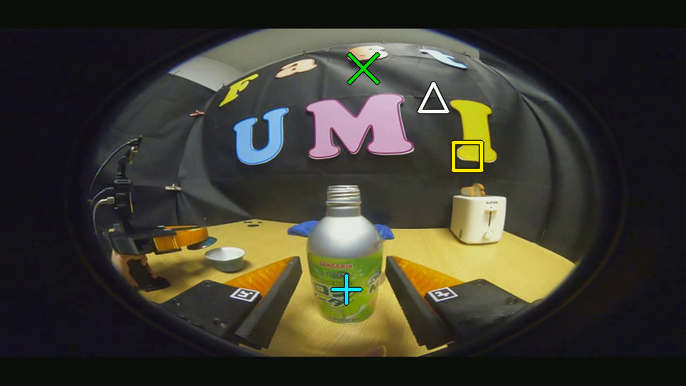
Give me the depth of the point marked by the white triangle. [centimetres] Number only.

49.8

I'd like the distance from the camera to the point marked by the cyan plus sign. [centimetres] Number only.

14.3

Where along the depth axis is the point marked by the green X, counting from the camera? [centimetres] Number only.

55.1

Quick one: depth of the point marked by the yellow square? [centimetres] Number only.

50.6

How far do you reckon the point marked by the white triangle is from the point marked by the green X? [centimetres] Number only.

33.8

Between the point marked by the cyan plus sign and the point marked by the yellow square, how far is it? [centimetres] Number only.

64.8

